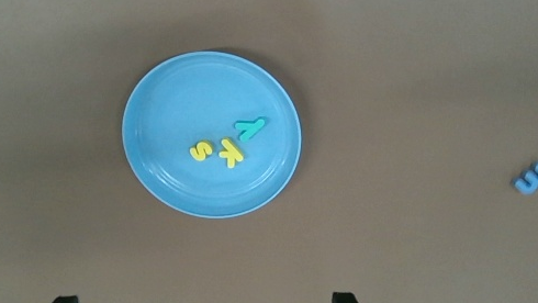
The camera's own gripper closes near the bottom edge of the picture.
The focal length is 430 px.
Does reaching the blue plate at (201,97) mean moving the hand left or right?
left
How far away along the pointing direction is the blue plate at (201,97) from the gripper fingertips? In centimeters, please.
31.3 cm
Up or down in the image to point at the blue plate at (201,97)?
up
